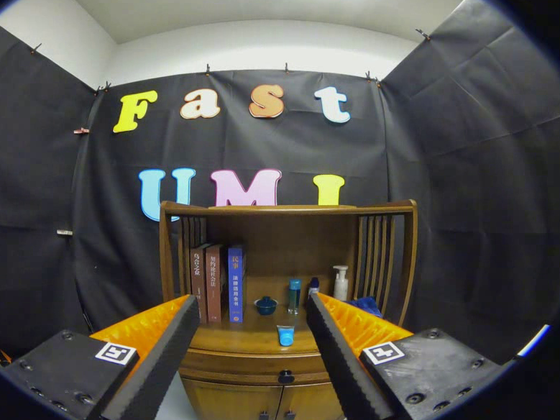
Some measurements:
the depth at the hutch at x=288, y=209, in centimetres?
45.5cm
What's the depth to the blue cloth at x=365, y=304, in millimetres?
589mm
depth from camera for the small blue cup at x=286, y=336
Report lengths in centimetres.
50.4cm
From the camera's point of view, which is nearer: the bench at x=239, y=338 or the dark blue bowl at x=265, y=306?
the bench
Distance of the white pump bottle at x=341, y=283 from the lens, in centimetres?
69.5cm
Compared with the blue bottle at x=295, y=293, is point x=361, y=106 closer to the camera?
no
